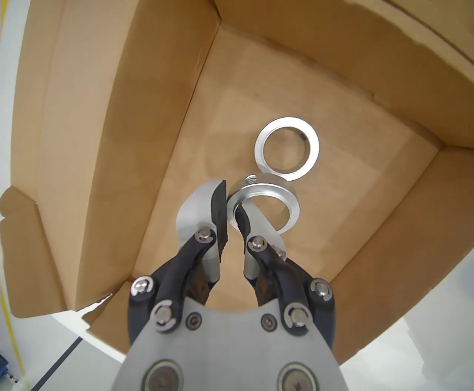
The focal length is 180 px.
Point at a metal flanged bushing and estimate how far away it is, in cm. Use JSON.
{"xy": [308, 133], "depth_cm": 13.1}
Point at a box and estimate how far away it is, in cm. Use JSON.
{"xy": [140, 102], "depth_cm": 11.6}
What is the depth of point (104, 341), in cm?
17.3
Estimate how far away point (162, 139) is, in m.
0.15
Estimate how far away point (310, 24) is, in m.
0.09
